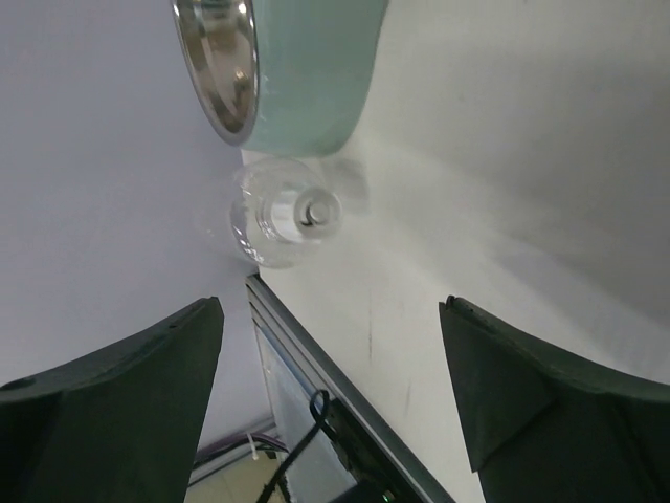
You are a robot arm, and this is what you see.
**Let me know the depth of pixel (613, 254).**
12.4 cm

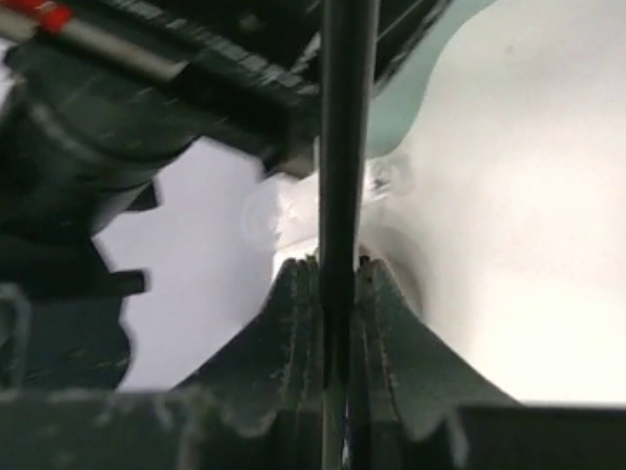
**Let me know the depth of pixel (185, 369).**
78.8 cm

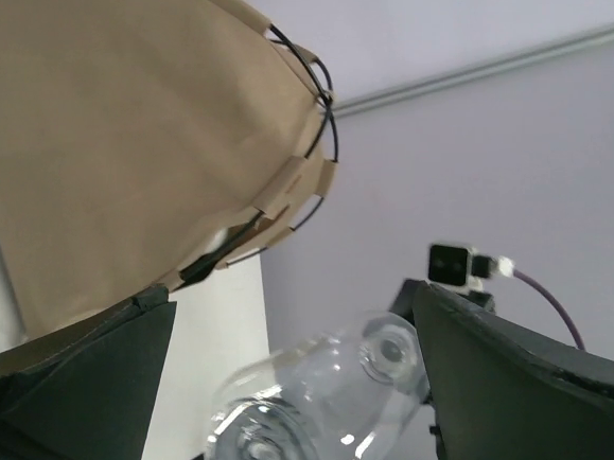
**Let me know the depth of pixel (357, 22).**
74.3 cm

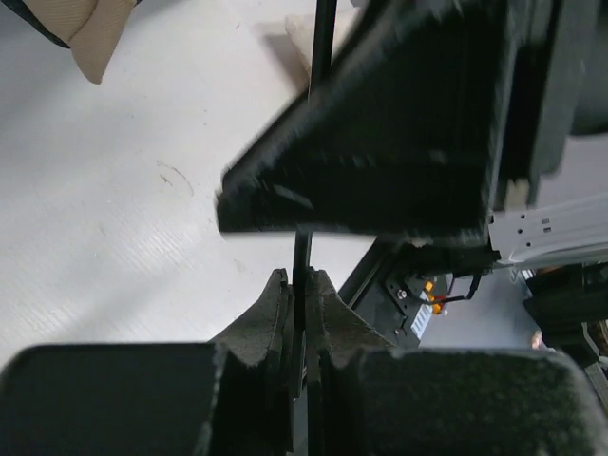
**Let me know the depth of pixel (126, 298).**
32.6 cm

